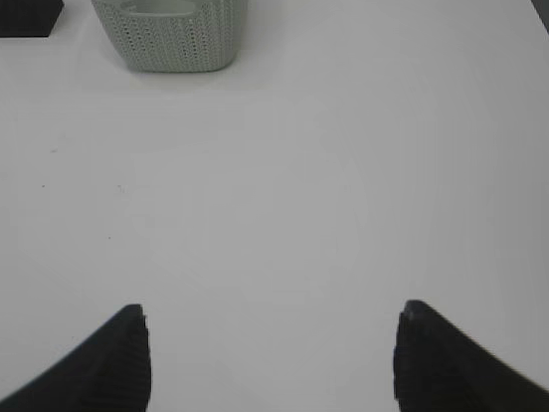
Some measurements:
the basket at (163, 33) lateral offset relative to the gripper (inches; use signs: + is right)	-3.8
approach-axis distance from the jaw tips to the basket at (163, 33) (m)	0.410
